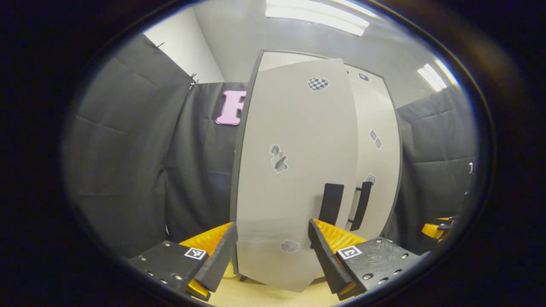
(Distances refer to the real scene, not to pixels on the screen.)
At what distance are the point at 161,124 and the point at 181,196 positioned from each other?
639 millimetres

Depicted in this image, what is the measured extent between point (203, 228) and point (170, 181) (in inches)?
18.37

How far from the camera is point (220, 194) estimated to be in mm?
856

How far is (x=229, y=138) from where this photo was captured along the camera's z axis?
945mm

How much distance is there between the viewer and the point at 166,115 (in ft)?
2.63

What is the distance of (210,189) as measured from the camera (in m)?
0.86

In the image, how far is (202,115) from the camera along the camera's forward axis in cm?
97.3

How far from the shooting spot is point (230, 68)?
2.21m

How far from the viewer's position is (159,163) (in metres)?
0.76

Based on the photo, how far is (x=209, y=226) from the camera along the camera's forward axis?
798 mm

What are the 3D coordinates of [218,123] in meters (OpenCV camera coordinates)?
(-0.428, -0.292, 0.990)

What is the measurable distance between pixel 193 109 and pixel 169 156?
1.608ft

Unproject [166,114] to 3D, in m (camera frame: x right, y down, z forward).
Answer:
(-0.854, -0.379, 0.800)

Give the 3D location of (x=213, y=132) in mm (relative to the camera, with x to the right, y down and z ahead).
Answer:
(-451, -195, 947)

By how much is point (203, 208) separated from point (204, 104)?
0.96 metres

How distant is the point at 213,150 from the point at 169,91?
72.4 centimetres

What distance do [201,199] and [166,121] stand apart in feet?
2.44

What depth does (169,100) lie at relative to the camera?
794 mm
